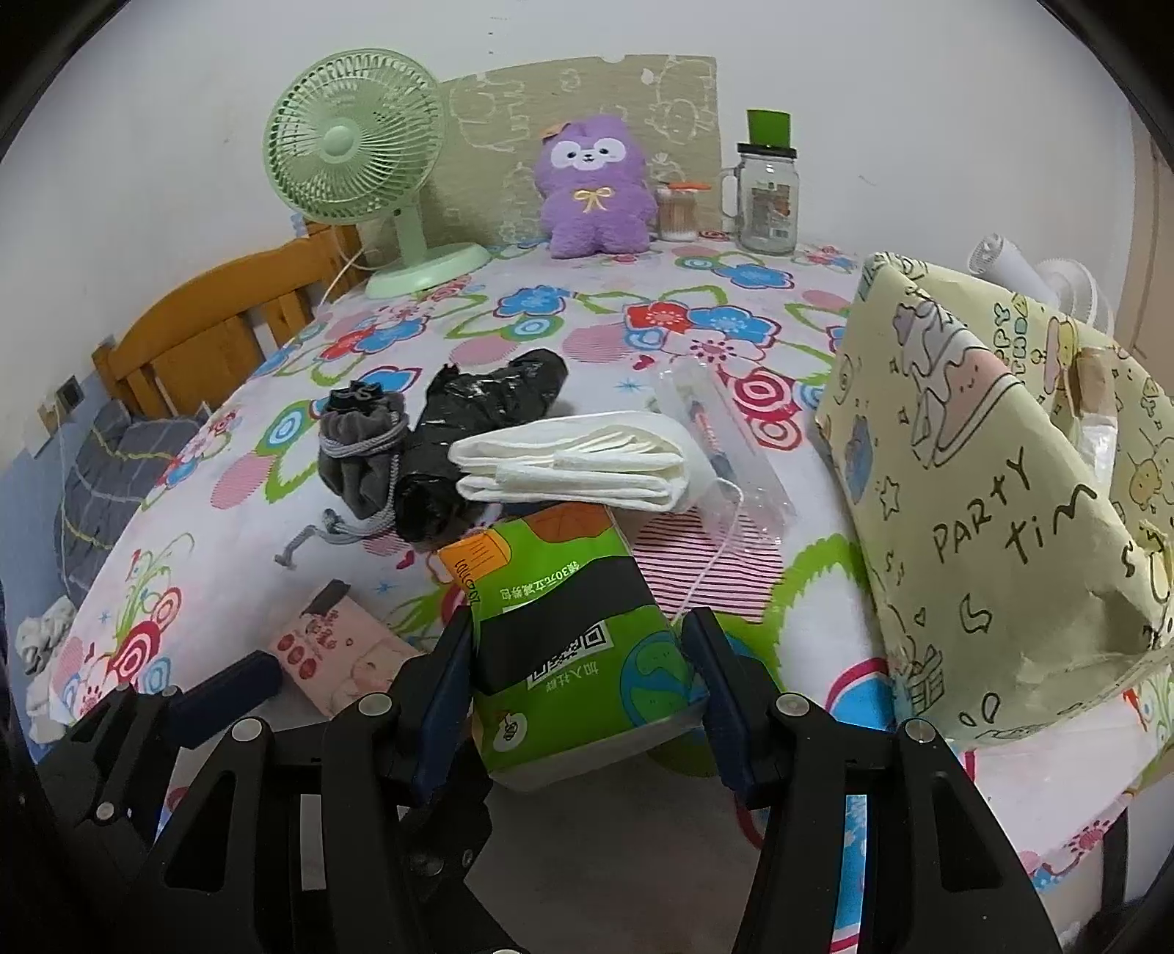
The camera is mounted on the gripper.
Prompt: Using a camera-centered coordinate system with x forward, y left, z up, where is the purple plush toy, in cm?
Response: 43.2, -1.3, 35.9

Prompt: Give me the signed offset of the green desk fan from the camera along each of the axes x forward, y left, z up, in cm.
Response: 32.0, 22.7, 34.8

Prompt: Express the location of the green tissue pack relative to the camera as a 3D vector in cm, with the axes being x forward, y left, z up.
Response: 10.0, 0.3, -3.3

